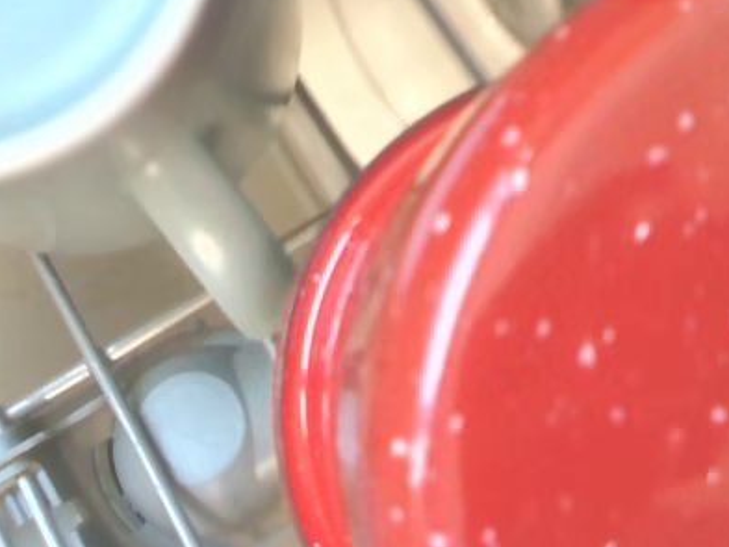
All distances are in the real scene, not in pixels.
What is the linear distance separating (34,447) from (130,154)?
97 millimetres

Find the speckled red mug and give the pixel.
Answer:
(652,338)

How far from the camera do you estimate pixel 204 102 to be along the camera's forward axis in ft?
0.49

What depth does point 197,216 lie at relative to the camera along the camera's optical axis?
0.519 feet

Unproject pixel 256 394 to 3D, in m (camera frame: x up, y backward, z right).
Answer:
(-0.024, -0.220, -0.021)

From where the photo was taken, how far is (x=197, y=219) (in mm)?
159

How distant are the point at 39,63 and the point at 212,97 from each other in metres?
0.03

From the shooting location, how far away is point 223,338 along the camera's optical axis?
23.1cm

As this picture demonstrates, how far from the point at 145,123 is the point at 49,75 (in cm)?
1.3

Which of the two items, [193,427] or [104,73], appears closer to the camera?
[104,73]

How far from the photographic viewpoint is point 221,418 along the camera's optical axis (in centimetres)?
21.9

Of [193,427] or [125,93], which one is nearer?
[125,93]

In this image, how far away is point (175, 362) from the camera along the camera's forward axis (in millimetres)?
227

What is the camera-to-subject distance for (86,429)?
0.23m

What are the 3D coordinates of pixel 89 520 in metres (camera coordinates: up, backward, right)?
(-0.050, -0.225, -0.055)

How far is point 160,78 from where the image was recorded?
0.432 ft

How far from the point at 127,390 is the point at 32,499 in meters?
0.03
